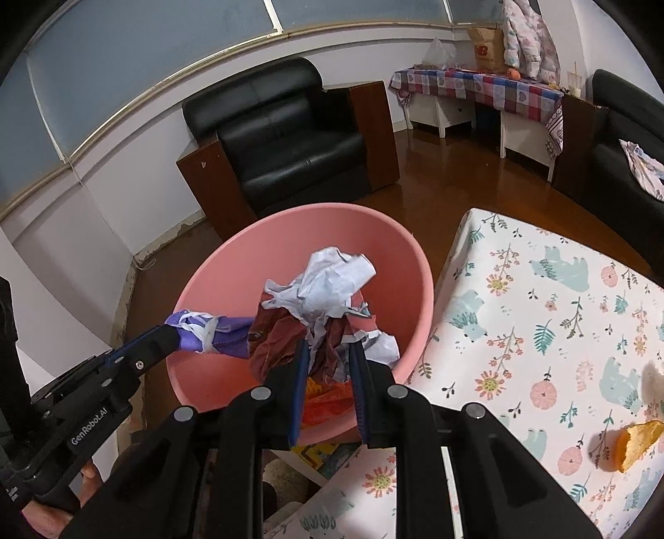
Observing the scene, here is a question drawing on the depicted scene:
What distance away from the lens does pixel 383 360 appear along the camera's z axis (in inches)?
4.73

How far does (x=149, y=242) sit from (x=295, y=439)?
196.9cm

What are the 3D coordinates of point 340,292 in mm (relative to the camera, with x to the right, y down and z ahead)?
(5, 6, 127)

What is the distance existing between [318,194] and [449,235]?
57.2 cm

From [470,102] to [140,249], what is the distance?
2.751m

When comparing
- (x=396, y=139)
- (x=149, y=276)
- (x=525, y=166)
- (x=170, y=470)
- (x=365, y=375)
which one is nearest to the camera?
(x=170, y=470)

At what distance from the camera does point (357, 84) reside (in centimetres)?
83.7

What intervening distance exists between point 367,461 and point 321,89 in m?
1.435

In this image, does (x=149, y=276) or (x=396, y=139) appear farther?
(x=396, y=139)

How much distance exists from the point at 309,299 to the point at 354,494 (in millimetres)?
117

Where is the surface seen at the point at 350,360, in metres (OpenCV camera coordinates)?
(0.009, 0.035, 0.108)

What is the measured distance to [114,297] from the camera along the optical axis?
111.7 centimetres

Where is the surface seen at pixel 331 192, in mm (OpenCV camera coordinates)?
(6, -389, 1082)

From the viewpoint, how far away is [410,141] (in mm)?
1593

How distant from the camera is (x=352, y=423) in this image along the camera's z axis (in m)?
0.115

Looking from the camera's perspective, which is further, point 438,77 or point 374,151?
point 438,77

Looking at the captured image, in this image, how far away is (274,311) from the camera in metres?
0.133

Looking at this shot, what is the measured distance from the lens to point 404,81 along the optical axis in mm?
1409

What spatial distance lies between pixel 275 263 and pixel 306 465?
29.9cm

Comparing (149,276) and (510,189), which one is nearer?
(510,189)

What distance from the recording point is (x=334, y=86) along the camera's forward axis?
101.7cm

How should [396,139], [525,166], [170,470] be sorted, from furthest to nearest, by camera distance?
[396,139], [525,166], [170,470]

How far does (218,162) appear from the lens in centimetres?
79.5
